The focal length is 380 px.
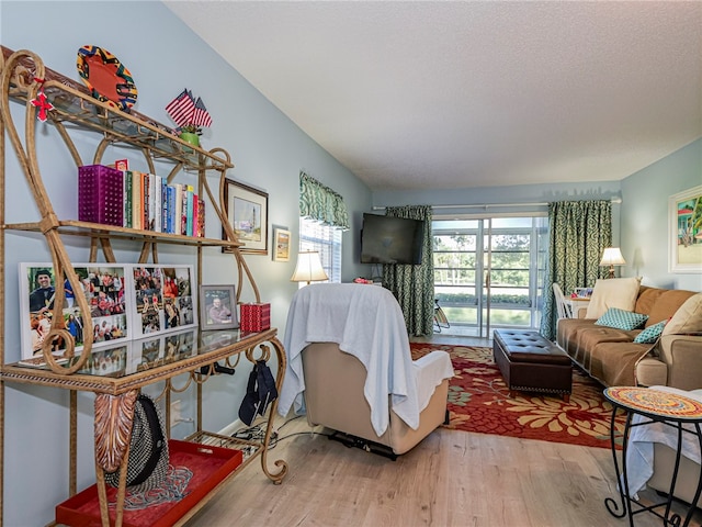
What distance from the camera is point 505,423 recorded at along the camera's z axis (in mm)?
2916

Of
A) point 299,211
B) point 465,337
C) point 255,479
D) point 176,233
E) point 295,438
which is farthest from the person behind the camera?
point 465,337

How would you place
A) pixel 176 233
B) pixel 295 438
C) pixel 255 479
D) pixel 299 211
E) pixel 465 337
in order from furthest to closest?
pixel 465 337 → pixel 299 211 → pixel 295 438 → pixel 255 479 → pixel 176 233

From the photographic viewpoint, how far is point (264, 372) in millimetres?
2020

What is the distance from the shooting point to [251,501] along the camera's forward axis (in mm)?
1922

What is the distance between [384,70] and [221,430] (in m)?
2.69

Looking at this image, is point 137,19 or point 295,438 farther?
point 295,438

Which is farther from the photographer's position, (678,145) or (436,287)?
(436,287)

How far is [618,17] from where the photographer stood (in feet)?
6.65

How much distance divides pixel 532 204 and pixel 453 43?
4.48 meters

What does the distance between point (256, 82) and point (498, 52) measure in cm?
170

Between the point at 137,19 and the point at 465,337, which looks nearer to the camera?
the point at 137,19

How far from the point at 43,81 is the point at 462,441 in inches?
112

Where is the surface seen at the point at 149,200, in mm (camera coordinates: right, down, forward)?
(-821, -257, 1562)

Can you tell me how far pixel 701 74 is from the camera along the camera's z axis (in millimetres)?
2611

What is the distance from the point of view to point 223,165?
2.27 metres

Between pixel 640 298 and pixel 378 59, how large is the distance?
4.09m

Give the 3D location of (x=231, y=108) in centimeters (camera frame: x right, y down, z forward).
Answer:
(-83, -108, 267)

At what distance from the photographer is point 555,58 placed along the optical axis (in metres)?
2.44

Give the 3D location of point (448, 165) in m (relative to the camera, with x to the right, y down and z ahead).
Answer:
(1.28, -1.29, 5.04)

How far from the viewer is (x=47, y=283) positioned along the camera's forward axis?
1415 mm

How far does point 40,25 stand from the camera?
57.5 inches

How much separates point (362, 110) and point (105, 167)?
7.77 feet
